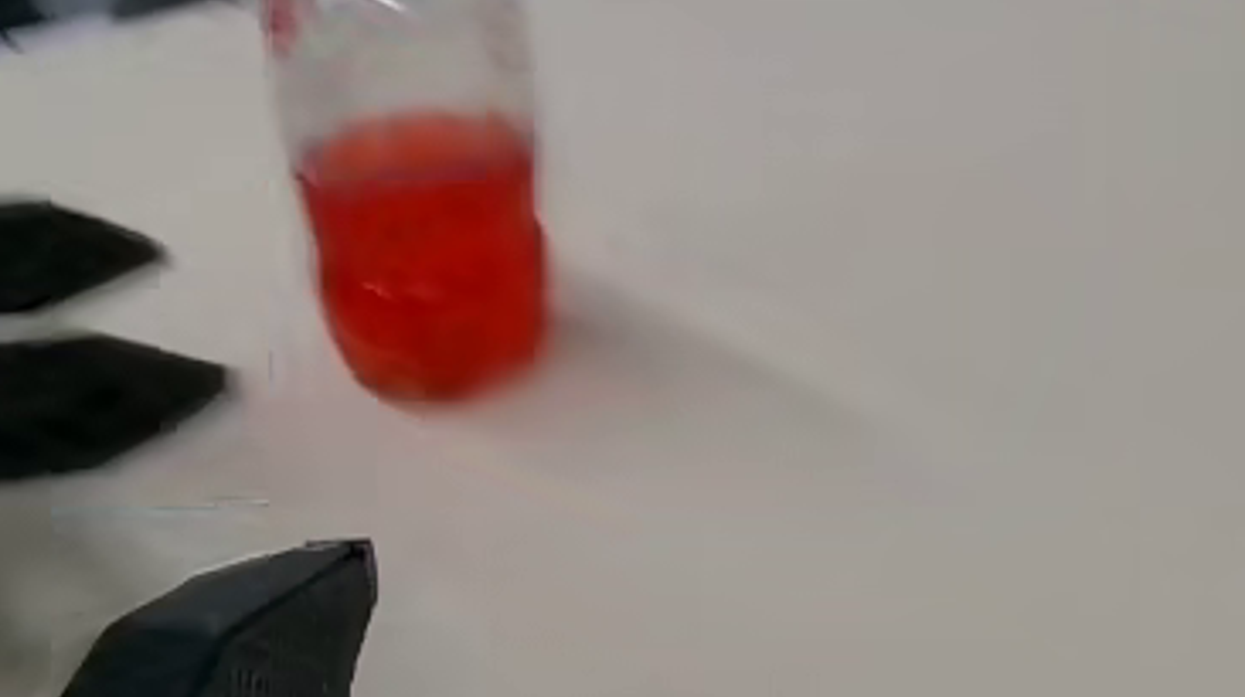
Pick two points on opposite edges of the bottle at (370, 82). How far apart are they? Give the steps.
Actual size ≈ 6.4 cm
Edge pixels: (278, 95), (527, 60)
Size in pixels = √((527 - 278)² + (95 - 60)²) = 251 px
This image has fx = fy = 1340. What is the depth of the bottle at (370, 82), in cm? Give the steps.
Depth = focal length × actual size / size in pixels = 1340 × 6.4 / 251 = 34.2 cm
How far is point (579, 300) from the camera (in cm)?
41.6
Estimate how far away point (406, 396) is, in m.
0.366
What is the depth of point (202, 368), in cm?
29.1
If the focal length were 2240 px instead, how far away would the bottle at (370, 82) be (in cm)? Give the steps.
Depth = focal length × actual size / size in pixels = 2240 × 6.4 / 251 = 57.1 cm
